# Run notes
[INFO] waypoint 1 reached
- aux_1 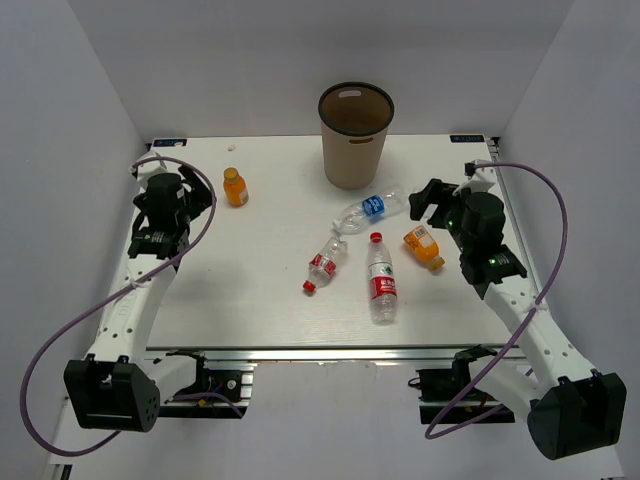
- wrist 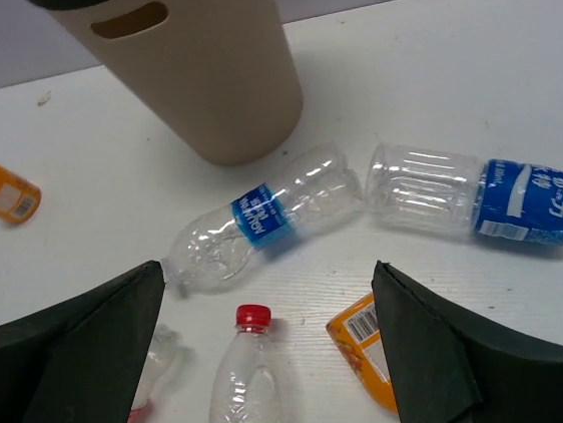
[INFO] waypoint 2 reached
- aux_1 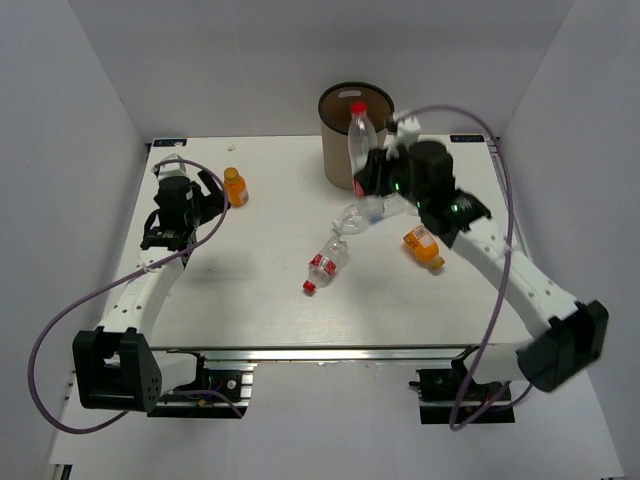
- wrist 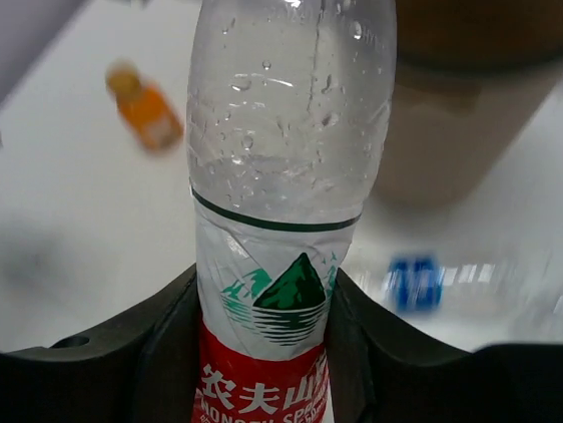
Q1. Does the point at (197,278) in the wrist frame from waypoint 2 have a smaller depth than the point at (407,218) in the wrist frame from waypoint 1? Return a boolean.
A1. True

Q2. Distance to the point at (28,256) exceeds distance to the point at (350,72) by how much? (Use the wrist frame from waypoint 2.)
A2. 43.5 cm

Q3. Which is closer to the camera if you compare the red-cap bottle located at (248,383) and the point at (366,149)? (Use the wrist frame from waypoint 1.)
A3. The red-cap bottle located at (248,383)

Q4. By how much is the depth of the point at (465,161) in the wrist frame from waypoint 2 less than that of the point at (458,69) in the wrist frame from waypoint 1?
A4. 8.0 cm

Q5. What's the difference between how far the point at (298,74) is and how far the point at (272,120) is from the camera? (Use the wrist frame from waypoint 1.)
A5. 7.7 cm

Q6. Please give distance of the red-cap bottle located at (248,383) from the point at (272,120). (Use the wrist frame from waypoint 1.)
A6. 26.9 cm

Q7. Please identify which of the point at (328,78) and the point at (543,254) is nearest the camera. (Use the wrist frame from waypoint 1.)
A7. The point at (543,254)

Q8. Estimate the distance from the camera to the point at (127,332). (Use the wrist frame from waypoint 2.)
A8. 8.0 cm

